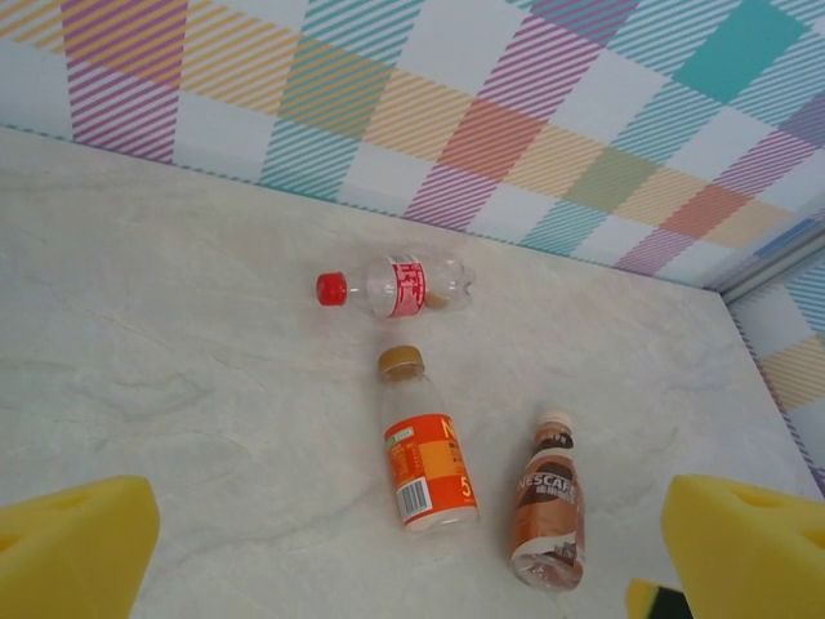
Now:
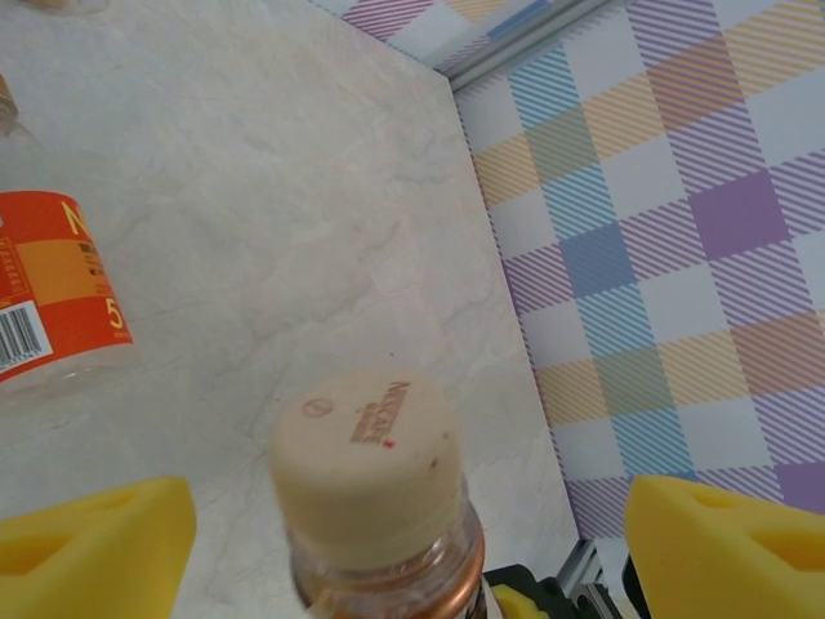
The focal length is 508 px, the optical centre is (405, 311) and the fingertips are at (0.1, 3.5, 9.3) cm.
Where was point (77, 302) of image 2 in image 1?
[446, 478]
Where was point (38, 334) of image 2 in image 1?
[426, 497]
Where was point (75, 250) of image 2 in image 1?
[446, 447]
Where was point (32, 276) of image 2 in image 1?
[425, 462]
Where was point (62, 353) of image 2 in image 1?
[437, 509]
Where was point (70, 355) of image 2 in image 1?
[441, 510]
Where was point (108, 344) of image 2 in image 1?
[462, 506]
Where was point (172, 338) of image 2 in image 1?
[500, 511]
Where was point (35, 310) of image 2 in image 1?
[425, 482]
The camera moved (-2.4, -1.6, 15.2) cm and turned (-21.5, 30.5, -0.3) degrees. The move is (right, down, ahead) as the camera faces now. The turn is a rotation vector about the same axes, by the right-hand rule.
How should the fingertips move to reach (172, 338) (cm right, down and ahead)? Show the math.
Same point in image 1: (500, 511)
Lens distortion: too large to triangulate
Depth ≈ 31.4 cm
Right of the camera = (x - centre x) · depth / focal length = (172 - 405) · 31.4 / 508 = -14.4 cm
Down from the camera = (y - centre y) · depth / focal length = (338 - 311) · 31.4 / 508 = 1.7 cm
Offset = (right, down, depth) - fingertips = (-14.4, 1.7, 31.4) - (0.1, 3.5, 9.3) = (-14.5, -1.8, 22.1) cm
Would the fingertips close on that exact spot? no
